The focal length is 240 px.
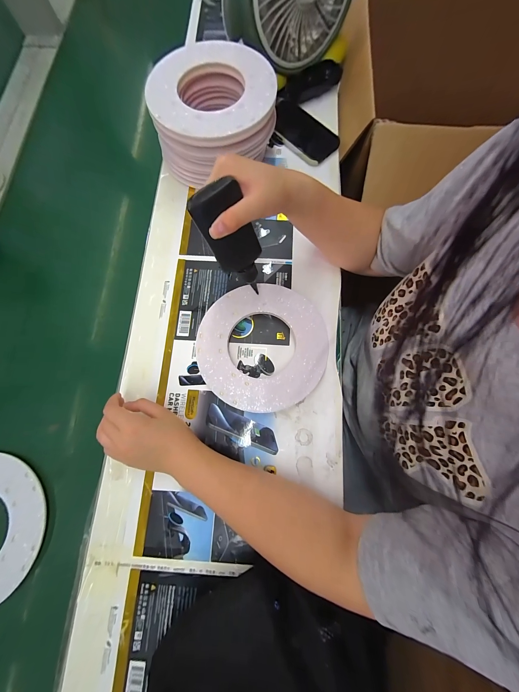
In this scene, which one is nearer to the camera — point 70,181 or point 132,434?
point 132,434

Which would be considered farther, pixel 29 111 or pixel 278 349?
pixel 29 111

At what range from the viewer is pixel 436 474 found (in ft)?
0.803

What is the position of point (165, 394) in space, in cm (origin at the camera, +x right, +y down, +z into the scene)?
(-14.3, 7.4, 36.1)

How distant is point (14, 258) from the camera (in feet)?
1.564

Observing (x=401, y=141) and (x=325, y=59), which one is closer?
(x=401, y=141)

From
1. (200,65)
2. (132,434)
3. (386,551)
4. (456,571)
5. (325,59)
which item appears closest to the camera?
(456,571)

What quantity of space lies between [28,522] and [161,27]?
1.574m

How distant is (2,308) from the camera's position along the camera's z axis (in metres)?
0.464

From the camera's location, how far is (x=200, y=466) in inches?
11.02

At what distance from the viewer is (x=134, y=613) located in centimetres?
29.4

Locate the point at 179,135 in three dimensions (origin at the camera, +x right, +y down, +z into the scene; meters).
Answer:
(-0.116, -0.305, 0.344)

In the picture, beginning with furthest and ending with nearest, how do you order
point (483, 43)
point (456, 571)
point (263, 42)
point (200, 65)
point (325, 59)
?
1. point (483, 43)
2. point (325, 59)
3. point (263, 42)
4. point (200, 65)
5. point (456, 571)

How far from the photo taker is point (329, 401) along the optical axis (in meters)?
0.354

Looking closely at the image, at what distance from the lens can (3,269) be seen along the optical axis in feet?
1.518

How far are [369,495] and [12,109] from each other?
1.060 meters

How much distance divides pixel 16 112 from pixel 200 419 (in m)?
0.761

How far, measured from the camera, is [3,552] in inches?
12.27

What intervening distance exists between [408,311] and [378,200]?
322mm

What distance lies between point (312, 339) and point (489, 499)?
0.791 feet

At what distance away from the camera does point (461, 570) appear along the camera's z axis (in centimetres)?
19.0

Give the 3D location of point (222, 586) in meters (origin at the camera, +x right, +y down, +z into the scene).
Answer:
(-0.046, 0.302, 0.298)

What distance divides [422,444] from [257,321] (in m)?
0.265
